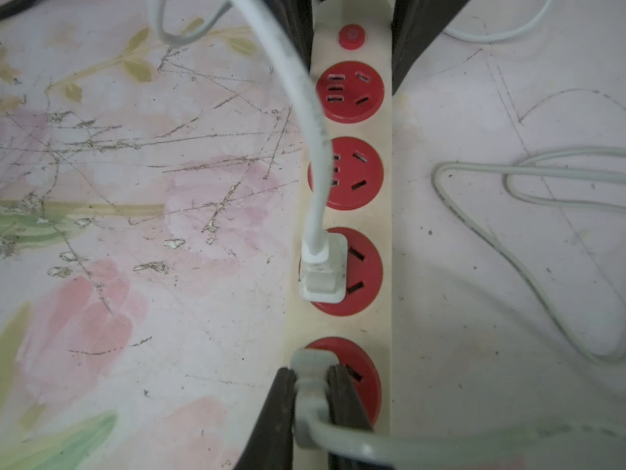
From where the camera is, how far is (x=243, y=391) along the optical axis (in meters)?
0.136

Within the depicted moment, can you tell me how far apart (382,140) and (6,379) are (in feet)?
0.775

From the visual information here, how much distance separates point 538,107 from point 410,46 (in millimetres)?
107

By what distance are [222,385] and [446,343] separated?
118 mm

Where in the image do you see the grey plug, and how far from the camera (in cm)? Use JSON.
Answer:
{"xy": [310, 366], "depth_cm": 9.2}

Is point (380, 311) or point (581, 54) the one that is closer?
point (380, 311)

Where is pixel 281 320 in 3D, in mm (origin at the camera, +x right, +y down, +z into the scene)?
(-17, 43, 144)

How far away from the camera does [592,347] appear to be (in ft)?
0.441

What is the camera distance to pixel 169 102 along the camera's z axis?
0.183 metres

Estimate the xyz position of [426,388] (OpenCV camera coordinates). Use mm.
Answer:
(56, 71, 133)

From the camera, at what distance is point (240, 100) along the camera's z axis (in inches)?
7.13

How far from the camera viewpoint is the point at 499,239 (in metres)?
0.149

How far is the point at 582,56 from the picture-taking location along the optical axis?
0.581 ft

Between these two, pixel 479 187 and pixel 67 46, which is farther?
pixel 67 46

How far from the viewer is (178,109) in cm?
18.1

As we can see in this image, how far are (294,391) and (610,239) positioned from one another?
0.185 meters

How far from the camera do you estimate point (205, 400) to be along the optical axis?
136 mm
